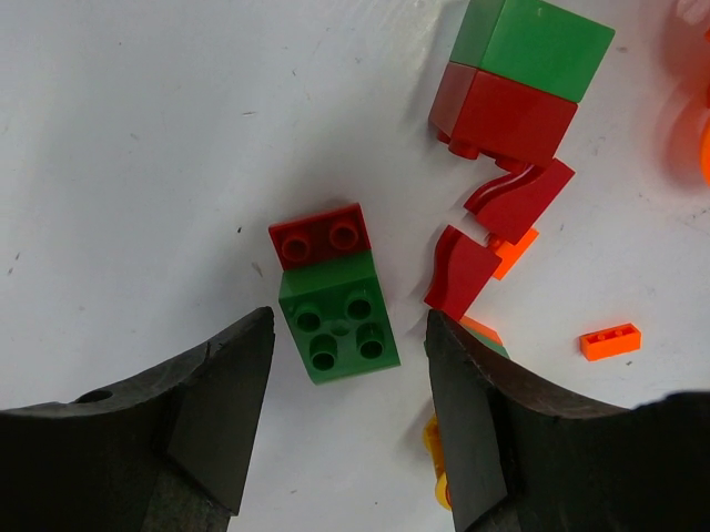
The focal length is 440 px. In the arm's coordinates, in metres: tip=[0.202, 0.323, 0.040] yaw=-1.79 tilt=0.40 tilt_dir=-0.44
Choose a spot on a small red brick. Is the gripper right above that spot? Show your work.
Small red brick: pixel (322, 238)
Where the gripper would land: (348, 317)
Gap right in the picture ≈ -0.008 m
Gap up in the picture ≈ 0.025 m
Picture right, in the arm's axes = (cos(yaw), sin(yaw)) = (cos(-1.79), sin(-1.79)) = (-0.217, -0.976)
Picture up, in the arm's axes = (-sin(yaw), cos(yaw)) = (0.976, -0.217)
Move = gap right × picture right + gap up × picture up = -0.008 × (-0.217, -0.976) + 0.025 × (0.976, -0.217) = (0.026, 0.002) m
Target = tip + move = (0.202, 0.323) + (0.026, 0.002) = (0.228, 0.325) m
Distance to move = √(0.026² + 0.002²) = 0.026 m
Lined up (within 0.02 m)? 0.026 ≥ 0.02, so no
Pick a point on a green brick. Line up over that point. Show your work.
Green brick: pixel (338, 321)
Where the gripper would land: (348, 317)
Gap right in the picture ≈ -0.003 m
Gap up in the picture ≈ 0.004 m
Picture right, in the arm's axes = (cos(yaw), sin(yaw)) = (cos(-1.79), sin(-1.79)) = (-0.217, -0.976)
Picture up, in the arm's axes = (-sin(yaw), cos(yaw)) = (0.976, -0.217)
Move = gap right × picture right + gap up × picture up = -0.003 × (-0.217, -0.976) + 0.004 × (0.976, -0.217) = (0.005, 0.002) m
Target = tip + move = (0.202, 0.323) + (0.005, 0.002) = (0.207, 0.325) m
Distance to move = √(0.005² + 0.002²) = 0.005 m
Lined up already (within 0.02 m)? 0.005 < 0.02, so yes
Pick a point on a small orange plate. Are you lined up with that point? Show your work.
Small orange plate: pixel (610, 341)
Where the gripper would land: (348, 317)
Gap right in the picture ≈ 0.118 m
Gap up in the picture ≈ -0.036 m
Picture right, in the arm's axes = (cos(yaw), sin(yaw)) = (cos(-1.79), sin(-1.79)) = (-0.217, -0.976)
Picture up, in the arm's axes = (-sin(yaw), cos(yaw)) = (0.976, -0.217)
Move = gap right × picture right + gap up × picture up = 0.118 × (-0.217, -0.976) + (-0.036) × (0.976, -0.217) = (-0.061, -0.107) m
Target = tip + move = (0.202, 0.323) + (-0.061, -0.107) = (0.141, 0.216) m
Distance to move = √((-0.061)² + (-0.107)²) = 0.123 m
Lined up (within 0.02 m)? 0.123 ≥ 0.02, so no
